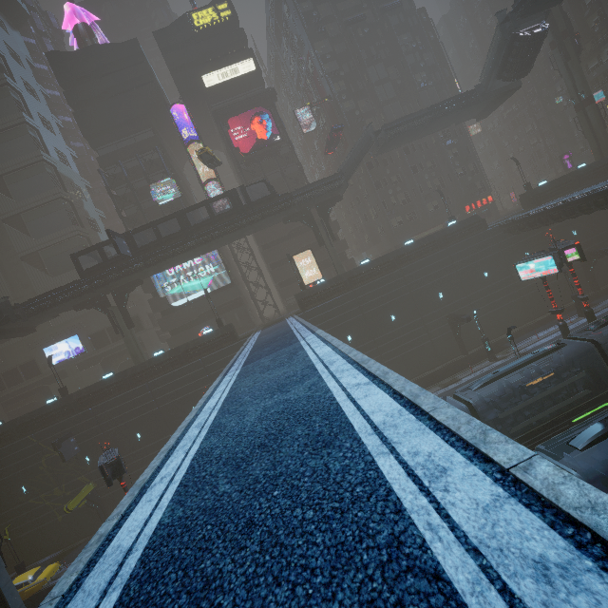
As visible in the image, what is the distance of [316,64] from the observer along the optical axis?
43906 mm

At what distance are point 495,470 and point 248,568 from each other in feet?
7.22

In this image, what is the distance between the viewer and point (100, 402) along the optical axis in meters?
31.7

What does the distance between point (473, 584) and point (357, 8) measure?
6350cm

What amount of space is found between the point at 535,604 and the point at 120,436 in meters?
38.3

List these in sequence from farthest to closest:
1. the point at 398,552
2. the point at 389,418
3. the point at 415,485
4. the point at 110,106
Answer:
the point at 110,106, the point at 389,418, the point at 415,485, the point at 398,552

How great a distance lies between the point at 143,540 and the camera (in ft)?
11.9

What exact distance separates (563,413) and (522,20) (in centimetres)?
3757

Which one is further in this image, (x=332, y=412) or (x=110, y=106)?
(x=110, y=106)

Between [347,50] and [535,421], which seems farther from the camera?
[347,50]

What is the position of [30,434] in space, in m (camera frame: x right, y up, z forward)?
(-27.88, -13.33, 31.03)

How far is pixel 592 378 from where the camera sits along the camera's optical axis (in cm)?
1820

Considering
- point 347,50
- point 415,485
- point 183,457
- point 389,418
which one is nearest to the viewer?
point 415,485

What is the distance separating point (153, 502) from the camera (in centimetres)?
447

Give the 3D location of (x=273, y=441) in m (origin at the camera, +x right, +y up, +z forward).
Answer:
(-0.48, -2.13, 4.73)

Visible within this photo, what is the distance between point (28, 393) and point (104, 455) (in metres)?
37.5

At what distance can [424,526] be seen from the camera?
2232mm

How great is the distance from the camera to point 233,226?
109ft

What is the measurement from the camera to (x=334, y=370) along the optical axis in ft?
22.8

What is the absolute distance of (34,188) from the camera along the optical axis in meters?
45.3

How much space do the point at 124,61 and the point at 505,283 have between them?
58.0m

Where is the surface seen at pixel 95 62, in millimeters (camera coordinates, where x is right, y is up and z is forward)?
(-28316, 32831, 41281)

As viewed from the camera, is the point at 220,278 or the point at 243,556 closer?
the point at 243,556
